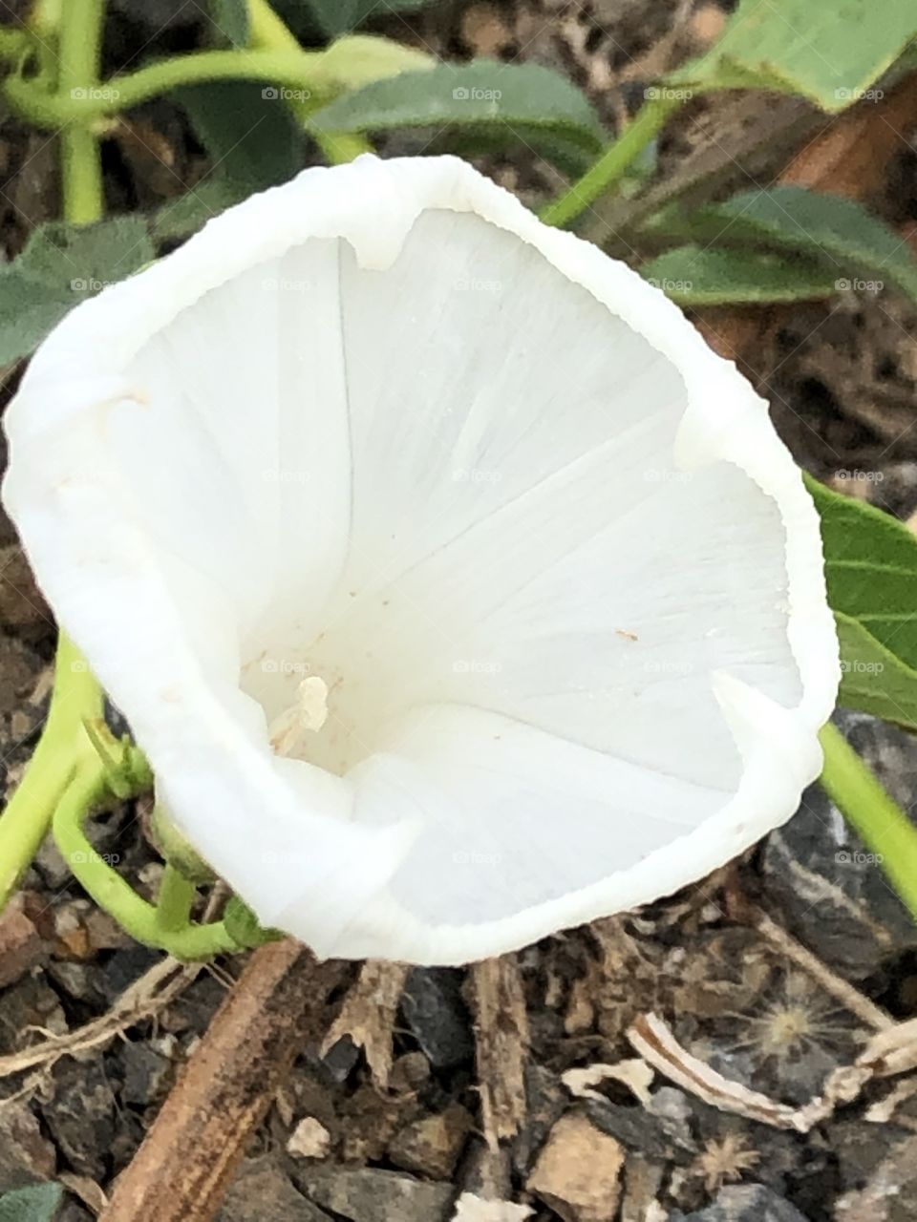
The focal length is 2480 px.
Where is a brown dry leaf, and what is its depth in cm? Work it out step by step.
Pixel: (733, 1090)
Edge pixels: (628, 1037), (852, 1100)
Size in pixels = √((852 − 628)² + (1100 − 1037)²) = 233 px
True size ≈ 1.8 cm
Distance from the camera = focal length × true size ÷ size in pixels = 2480 × 1.8 ÷ 233 = 19.2 cm
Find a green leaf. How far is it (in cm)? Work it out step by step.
Pixel: (471, 103)
Edge pixels: (319, 110), (590, 105)
Size in pixels = √((590 − 319)² + (110 − 105)²) = 271 px
True size ≈ 1.9 cm
Distance from the camera = focal length × true size ÷ size in pixels = 2480 × 1.9 ÷ 271 = 17.4 cm
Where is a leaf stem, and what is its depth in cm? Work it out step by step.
Pixel: (173, 78)
Edge pixels: (11, 105), (331, 69)
Size in pixels = √((331 − 11)² + (105 − 69)²) = 322 px
True size ≈ 2.5 cm
Distance from the camera = focal length × true size ÷ size in pixels = 2480 × 2.5 ÷ 322 = 19.3 cm
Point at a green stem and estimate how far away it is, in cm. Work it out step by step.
Pixel: (120, 887)
Edge pixels: (59, 802), (196, 958)
Size in pixels = √((196 − 59)² + (958 − 802)²) = 208 px
True size ≈ 1.4 cm
Distance from the camera = focal length × true size ÷ size in pixels = 2480 × 1.4 ÷ 208 = 16.7 cm
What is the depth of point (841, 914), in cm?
19.6
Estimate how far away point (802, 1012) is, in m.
0.196
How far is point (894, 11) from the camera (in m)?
0.158
